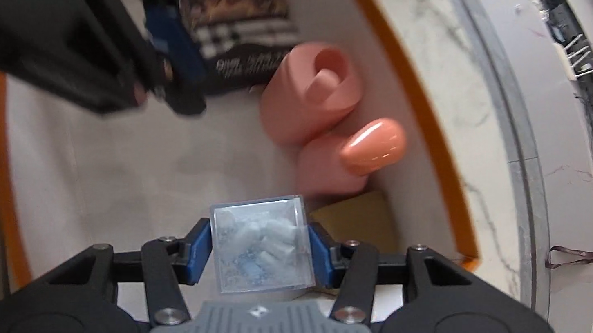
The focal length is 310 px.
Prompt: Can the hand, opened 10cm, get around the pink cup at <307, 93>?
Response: Yes.

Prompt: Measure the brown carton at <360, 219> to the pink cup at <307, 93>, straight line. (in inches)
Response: I'd say 3.5in.

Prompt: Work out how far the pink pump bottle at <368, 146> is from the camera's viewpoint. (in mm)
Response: Somewhere near 154mm.

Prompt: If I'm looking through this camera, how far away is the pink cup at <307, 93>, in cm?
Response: Maybe 18.4cm.

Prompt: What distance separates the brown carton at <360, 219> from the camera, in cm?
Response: Looks like 19.3cm.

